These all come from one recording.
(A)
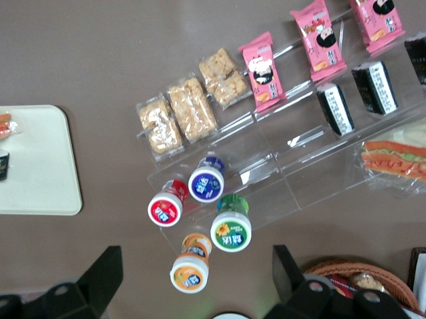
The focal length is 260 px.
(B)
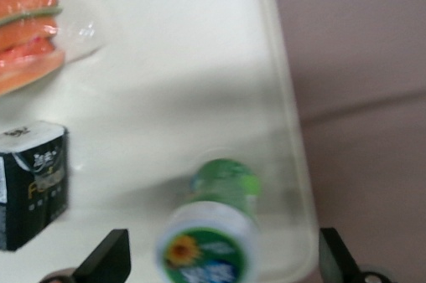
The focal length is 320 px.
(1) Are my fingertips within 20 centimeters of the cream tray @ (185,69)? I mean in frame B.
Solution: Yes
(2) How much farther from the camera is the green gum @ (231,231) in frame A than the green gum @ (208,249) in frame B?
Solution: 18.1 centimeters
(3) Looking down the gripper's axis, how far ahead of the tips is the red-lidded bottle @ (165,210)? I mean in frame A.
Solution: 25.3 centimeters
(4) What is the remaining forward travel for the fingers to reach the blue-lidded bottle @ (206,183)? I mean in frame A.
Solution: 24.0 centimeters
